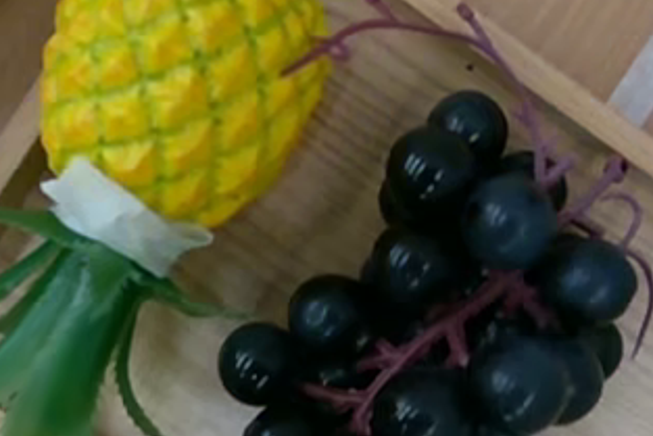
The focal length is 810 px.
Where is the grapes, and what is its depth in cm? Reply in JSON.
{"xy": [432, 397], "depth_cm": 17.2}
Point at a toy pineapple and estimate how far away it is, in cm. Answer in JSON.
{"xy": [172, 71], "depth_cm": 16.0}
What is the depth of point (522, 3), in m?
0.222
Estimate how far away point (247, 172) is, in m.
0.176
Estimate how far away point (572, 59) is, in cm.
22.3
